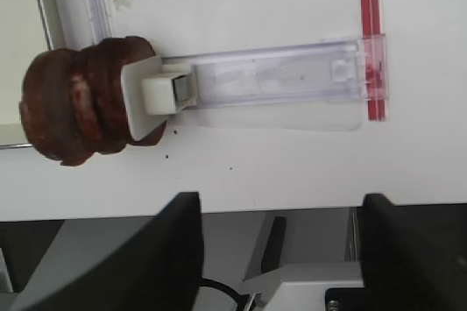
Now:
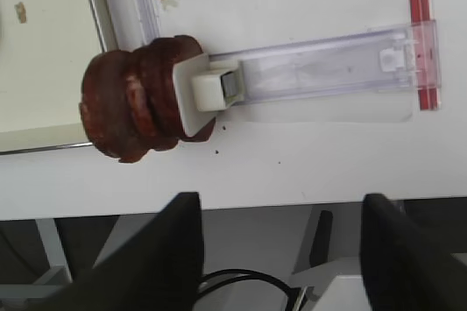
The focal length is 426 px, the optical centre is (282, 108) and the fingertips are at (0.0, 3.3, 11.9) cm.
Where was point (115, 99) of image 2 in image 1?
[58, 99]
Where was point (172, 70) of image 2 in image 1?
[120, 71]
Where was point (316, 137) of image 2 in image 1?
[268, 144]
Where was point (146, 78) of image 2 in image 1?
[93, 79]
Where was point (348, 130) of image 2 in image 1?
[299, 137]
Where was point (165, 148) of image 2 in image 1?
[111, 151]
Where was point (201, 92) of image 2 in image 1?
[151, 95]
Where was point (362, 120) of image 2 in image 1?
[313, 128]
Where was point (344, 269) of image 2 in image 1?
[291, 275]
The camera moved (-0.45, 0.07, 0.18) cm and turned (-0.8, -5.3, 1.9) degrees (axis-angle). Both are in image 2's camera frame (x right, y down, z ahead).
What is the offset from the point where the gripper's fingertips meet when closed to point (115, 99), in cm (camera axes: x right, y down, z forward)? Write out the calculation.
Match in image 1: (58, 99)
Lens distortion: small
Corrected for the turn = (58, 99) rotated by (0.8, 5.3, -1.9) degrees = (106, 100)
Parallax in x = 106 - 115 = -9 px, too small to triangulate
Depth by eye ≈ 21.8 cm
Right of the camera = (x - centre x) · depth / focal length = (115 - 282) · 21.8 / 426 = -8.5 cm
Down from the camera = (y - centre y) · depth / focal length = (99 - 108) · 21.8 / 426 = -0.5 cm
From the fingertips = (right, down, depth) - fingertips = (-8.5, -0.5, 21.8) - (0.0, 3.3, 11.9) = (-8.5, -3.8, 9.9) cm
Would the fingertips close on that exact spot? no
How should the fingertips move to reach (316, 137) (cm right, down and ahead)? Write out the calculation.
Match in image 1: (268, 144)
Lens distortion: small
Corrected for the turn = (268, 144) rotated by (0.8, 5.3, -1.9) degrees = (309, 138)
Parallax in x = 309 - 316 = -7 px, too small to triangulate
Depth by eye ≈ 27.2 cm
Right of the camera = (x - centre x) · depth / focal length = (316 - 282) · 27.2 / 426 = 2.2 cm
Down from the camera = (y - centre y) · depth / focal length = (137 - 108) · 27.2 / 426 = 1.9 cm
From the fingertips = (right, down, depth) - fingertips = (2.2, 1.9, 27.2) - (0.0, 3.3, 11.9) = (2.2, -1.4, 15.3) cm
Would the fingertips close on that exact spot? no
